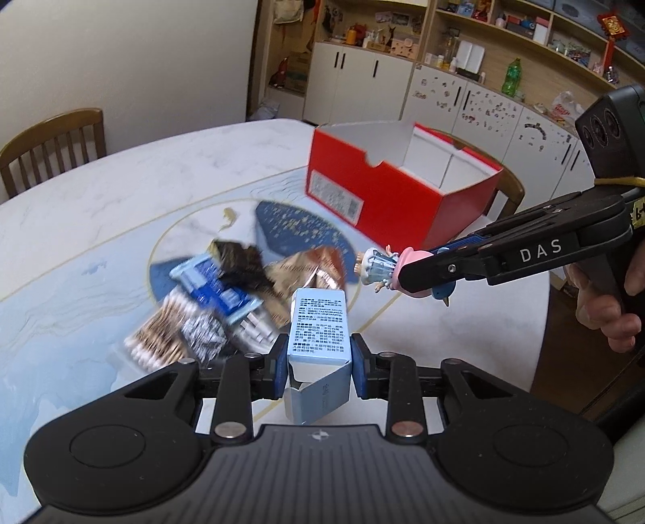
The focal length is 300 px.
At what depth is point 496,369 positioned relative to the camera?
264mm

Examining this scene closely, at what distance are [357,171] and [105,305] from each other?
0.322 metres

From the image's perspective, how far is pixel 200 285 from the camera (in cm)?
26.9

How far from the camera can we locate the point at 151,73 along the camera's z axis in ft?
2.683

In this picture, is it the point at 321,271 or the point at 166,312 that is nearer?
the point at 166,312

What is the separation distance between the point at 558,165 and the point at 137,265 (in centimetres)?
199.7

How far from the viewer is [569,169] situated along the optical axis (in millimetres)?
1236

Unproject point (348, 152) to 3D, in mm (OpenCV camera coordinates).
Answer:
(34, -148, 350)

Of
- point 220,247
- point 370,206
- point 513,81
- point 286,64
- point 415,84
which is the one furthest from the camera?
point 286,64

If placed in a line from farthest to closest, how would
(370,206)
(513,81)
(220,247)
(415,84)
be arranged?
(415,84) → (513,81) → (370,206) → (220,247)

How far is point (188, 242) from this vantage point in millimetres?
327

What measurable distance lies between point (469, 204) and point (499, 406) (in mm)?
362

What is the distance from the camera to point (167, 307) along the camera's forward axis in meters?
0.239

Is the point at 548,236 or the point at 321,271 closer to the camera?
the point at 548,236

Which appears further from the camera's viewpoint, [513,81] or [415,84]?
[415,84]

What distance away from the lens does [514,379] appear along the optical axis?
25.6cm

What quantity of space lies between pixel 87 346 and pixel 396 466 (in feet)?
0.913

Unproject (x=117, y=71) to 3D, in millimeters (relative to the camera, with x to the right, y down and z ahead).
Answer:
(-719, -714, 692)

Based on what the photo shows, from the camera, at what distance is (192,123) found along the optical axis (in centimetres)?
112.1

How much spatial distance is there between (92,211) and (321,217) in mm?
338

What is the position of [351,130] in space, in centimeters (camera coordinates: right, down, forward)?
(4.5, -20.9, 40.8)

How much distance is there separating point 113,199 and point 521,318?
59.8 cm

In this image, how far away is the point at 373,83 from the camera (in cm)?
192.4
